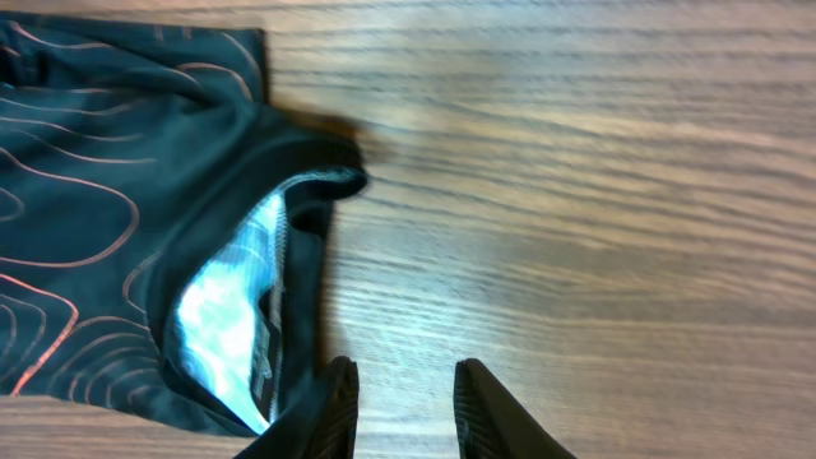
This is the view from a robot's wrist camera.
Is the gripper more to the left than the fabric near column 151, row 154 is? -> No.
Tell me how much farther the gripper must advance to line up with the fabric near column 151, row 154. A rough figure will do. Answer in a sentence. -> Along the tool axis, the fabric near column 151, row 154 sits beyond the tool tip by 4 inches.
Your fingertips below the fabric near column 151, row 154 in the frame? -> Yes.
